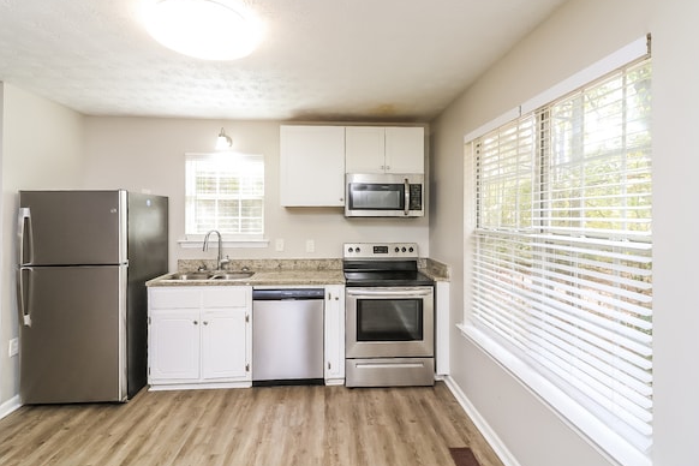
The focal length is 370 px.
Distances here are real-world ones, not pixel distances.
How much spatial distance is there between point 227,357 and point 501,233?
2370mm

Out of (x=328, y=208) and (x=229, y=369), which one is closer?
(x=229, y=369)

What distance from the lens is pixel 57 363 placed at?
9.32 ft

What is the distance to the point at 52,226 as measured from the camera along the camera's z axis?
2.81 meters

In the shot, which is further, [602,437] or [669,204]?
[602,437]

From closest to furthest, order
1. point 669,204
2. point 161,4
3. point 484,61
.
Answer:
point 669,204
point 161,4
point 484,61

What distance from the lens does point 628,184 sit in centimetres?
132

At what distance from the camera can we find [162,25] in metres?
1.78

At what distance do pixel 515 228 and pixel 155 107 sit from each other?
3121mm

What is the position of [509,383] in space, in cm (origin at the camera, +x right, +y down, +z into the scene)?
(92, 87, 210)

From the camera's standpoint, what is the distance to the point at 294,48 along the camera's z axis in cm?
219

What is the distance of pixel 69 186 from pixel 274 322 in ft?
7.48

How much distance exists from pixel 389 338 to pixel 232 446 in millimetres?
1427

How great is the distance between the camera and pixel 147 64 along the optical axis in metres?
2.42

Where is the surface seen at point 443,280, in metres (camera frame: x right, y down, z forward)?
(0.82, 0.41, 3.20)

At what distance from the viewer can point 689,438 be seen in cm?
104

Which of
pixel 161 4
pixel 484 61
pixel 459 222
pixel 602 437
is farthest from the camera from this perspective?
pixel 459 222

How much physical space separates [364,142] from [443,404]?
92.5 inches

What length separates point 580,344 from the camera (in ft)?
5.15

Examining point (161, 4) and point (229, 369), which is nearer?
point (161, 4)

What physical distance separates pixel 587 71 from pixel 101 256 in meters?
3.24

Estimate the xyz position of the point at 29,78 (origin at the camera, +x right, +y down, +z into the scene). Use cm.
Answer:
(-227, -109, 271)

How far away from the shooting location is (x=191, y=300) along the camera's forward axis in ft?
10.2
